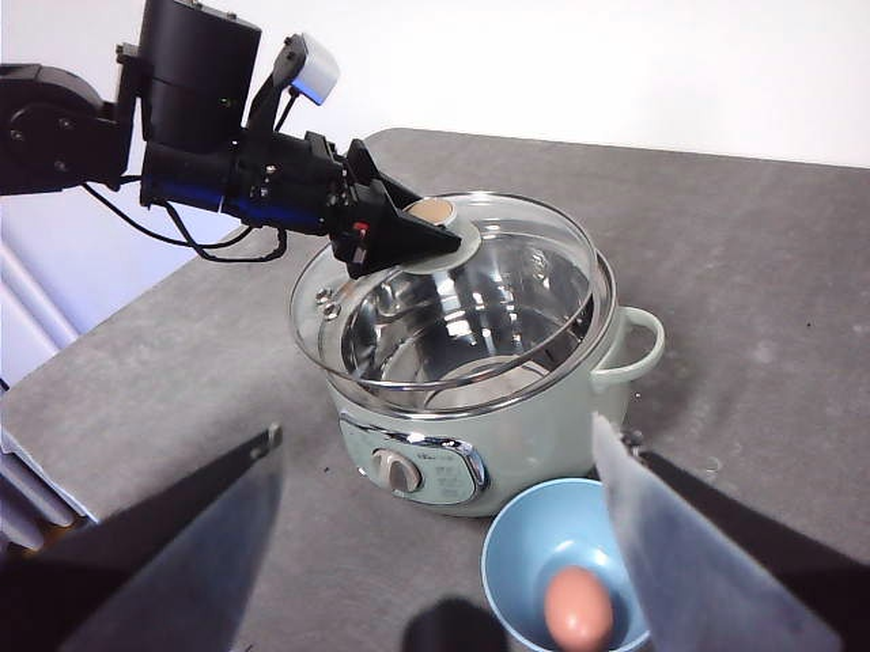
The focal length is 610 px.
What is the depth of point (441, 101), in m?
1.031
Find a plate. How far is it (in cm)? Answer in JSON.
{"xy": [525, 556], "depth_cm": 42.8}
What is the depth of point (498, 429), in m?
0.399
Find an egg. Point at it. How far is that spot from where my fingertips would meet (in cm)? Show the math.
Where the fingertips would meet: pixel (445, 442), depth ~ 13.4 cm
Egg: pixel (581, 609), depth ~ 38.0 cm
Ahead = object depth - fingertip depth = 38.0 - 13.4 = 24.6 cm
Right of the fingertips ~ 8.4 cm
Down from the fingertips ~ 15.0 cm
Total distance = sqrt(ahead**2 + right**2 + down**2) = sqrt(24.6**2 + 8.4**2 + 15.0**2) = 30.0 cm
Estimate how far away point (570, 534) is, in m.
0.435
